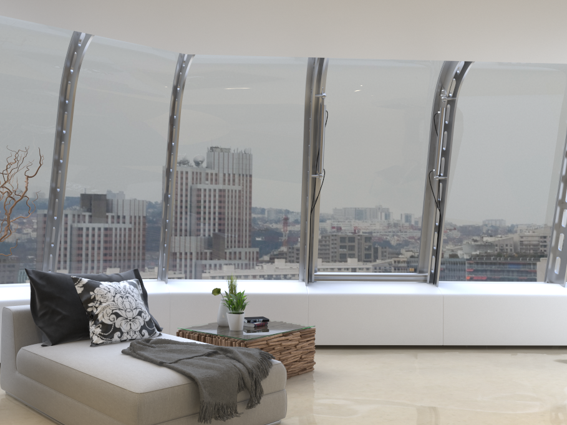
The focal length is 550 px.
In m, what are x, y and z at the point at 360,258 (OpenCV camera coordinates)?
(0.94, 0.56, 6.71)

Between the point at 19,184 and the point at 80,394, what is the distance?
288 cm

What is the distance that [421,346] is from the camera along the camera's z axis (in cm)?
645

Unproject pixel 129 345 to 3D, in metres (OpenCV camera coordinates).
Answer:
(-1.13, 0.97, 4.04)

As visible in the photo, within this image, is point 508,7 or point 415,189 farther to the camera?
point 415,189

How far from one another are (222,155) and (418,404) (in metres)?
3.46

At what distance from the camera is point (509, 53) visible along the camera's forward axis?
4.89 meters

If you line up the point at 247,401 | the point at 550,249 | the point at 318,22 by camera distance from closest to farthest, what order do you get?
1. the point at 247,401
2. the point at 318,22
3. the point at 550,249

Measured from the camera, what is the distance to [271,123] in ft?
20.6

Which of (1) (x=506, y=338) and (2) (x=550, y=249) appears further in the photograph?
(2) (x=550, y=249)

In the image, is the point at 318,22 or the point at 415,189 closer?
the point at 318,22

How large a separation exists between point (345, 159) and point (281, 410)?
3.42 meters

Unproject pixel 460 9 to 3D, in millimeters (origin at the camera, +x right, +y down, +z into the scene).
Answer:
(1260, -1449, 3961)

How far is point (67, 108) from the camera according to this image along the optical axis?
5.44 metres

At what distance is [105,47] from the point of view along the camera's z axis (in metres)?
5.42

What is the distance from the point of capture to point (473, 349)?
630 centimetres

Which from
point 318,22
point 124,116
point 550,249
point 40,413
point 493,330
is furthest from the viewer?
point 550,249

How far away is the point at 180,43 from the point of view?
15.4ft

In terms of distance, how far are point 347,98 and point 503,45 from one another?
1.93 m

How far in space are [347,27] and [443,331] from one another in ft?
12.0

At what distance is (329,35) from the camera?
14.7 feet

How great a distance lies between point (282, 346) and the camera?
4855mm

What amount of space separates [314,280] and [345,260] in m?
0.48
